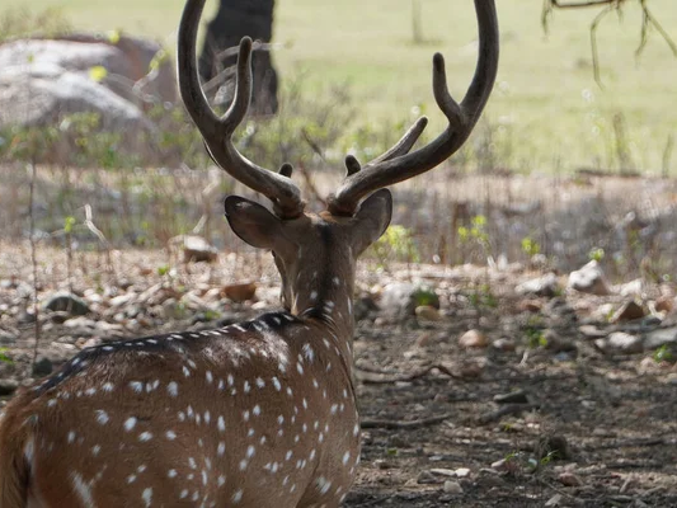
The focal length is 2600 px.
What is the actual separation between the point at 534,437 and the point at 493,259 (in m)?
7.64

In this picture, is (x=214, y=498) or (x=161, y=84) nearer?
(x=214, y=498)

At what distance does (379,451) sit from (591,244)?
1065cm

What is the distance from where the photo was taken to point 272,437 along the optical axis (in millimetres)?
9157

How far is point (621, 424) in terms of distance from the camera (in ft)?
46.0

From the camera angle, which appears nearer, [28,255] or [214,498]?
[214,498]

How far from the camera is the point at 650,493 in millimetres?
11842

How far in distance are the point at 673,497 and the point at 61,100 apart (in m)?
21.0

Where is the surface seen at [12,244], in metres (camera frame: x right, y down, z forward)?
(-2.70, -0.08, 21.50)

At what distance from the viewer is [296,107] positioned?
30188mm

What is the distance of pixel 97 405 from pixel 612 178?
958 inches

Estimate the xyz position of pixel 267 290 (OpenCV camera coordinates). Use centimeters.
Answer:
(-51, 26, 1861)

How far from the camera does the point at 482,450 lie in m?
13.1

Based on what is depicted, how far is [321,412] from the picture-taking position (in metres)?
9.84

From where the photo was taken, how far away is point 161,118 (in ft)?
98.1

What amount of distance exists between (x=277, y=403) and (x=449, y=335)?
25.7ft

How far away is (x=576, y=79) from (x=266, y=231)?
43.2 m

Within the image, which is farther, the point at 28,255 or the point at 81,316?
the point at 28,255

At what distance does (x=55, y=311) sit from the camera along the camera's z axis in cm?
1706

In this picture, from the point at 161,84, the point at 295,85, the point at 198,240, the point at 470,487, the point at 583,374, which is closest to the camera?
the point at 470,487

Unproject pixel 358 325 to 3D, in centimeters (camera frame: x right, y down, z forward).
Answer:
(14, 48, 1744)

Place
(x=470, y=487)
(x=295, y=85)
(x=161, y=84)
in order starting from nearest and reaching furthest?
(x=470, y=487) → (x=295, y=85) → (x=161, y=84)

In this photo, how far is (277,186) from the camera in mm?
10875
